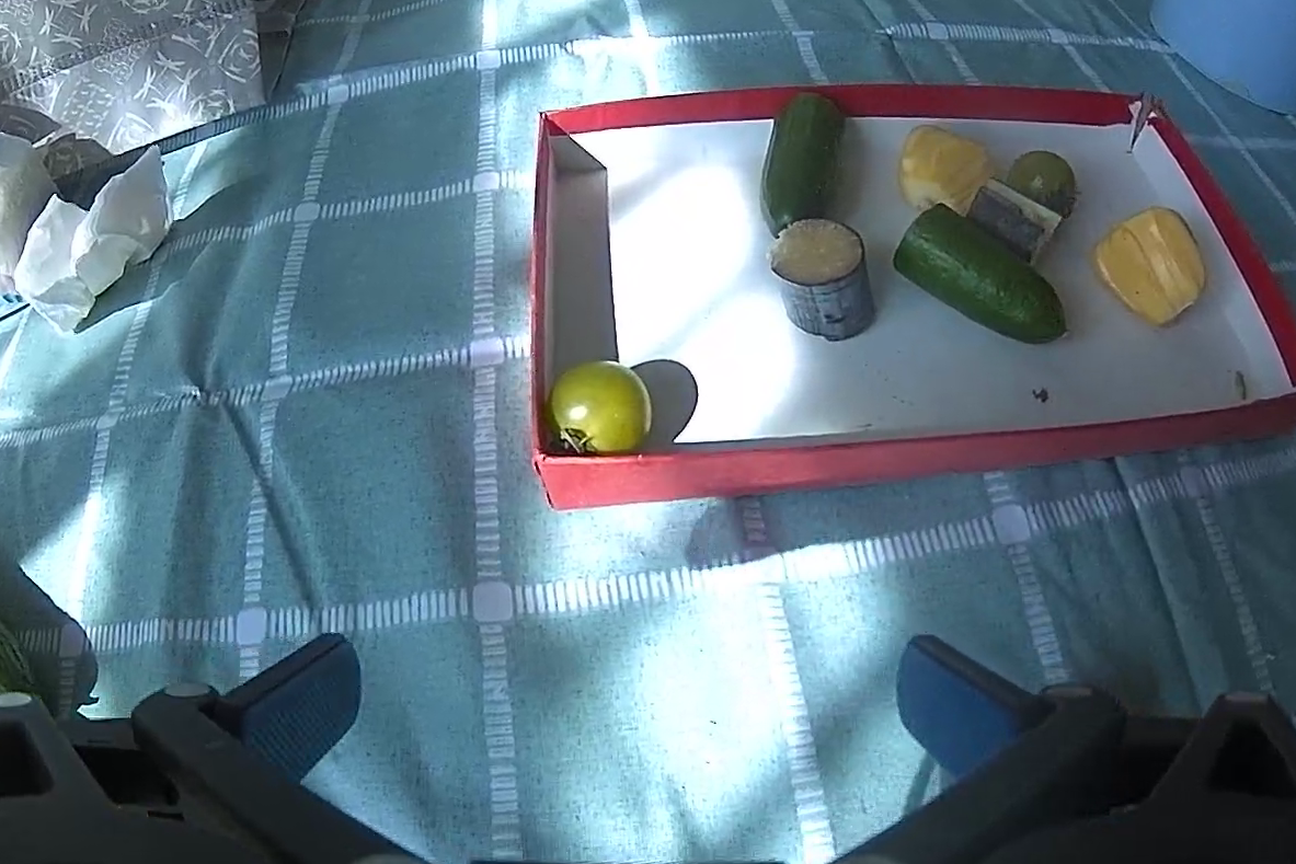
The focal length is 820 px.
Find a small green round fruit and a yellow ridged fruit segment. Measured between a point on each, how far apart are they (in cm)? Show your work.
Small green round fruit: at (603, 413), depth ~ 25.9 cm
Yellow ridged fruit segment: at (1150, 260), depth ~ 28.4 cm
Gap across the image ~ 23.6 cm
Depth gap = 28.4 - 25.9 = 2.5 cm
Distance = sqrt(gap across the image**2 + depth gap**2) = sqrt(23.6**2 + 2.5**2) = 23.7 cm
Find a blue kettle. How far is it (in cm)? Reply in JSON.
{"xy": [1266, 18], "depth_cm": 35.5}
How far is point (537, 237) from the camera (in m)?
0.303
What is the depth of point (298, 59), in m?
0.448
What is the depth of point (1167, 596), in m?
0.242
